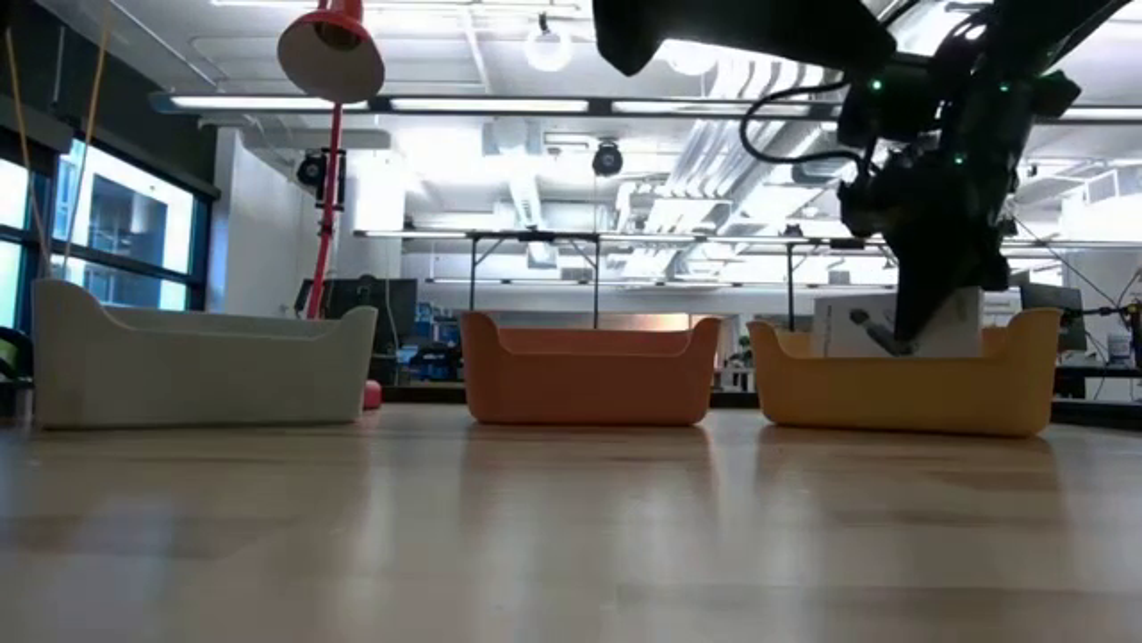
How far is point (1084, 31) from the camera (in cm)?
43.1
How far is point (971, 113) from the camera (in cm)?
42.9
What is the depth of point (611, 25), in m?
0.22
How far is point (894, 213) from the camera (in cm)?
46.7
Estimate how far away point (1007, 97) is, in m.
0.42
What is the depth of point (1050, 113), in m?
0.44
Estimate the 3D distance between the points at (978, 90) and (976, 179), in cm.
7.1
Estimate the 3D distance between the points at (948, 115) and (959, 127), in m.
0.02
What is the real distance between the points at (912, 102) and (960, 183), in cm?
11.8
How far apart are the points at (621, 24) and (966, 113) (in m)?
0.35
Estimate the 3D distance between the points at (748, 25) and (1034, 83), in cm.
37.8
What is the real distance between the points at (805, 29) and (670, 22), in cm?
4.3
